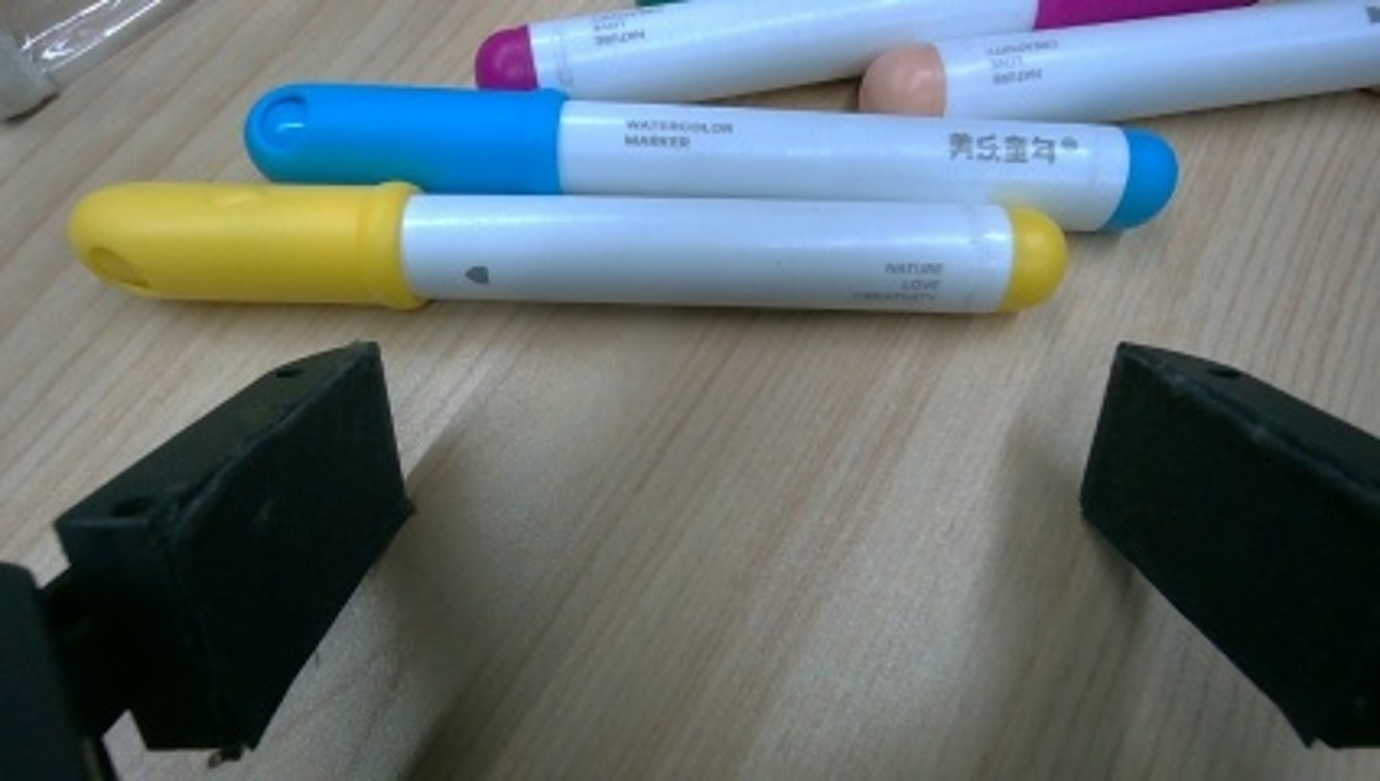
**Question:** Sweeping your eyes across from the left edge, would the yellow-capped marker at (385, 245) be seen after or before the midpoint?
**Answer:** Before.

**Question:** A box must be placed so both the magenta marker at (678, 53) and the blue-capped marker at (444, 138) are to its left in the image. Which one should it sit just beside, the magenta marker at (678, 53) or the blue-capped marker at (444, 138)?
**Answer:** The magenta marker.

**Question:** The magenta marker at (678, 53) is not as close as the yellow-capped marker at (385, 245) to which side edge of the photo, left or right?
**Answer:** Left.

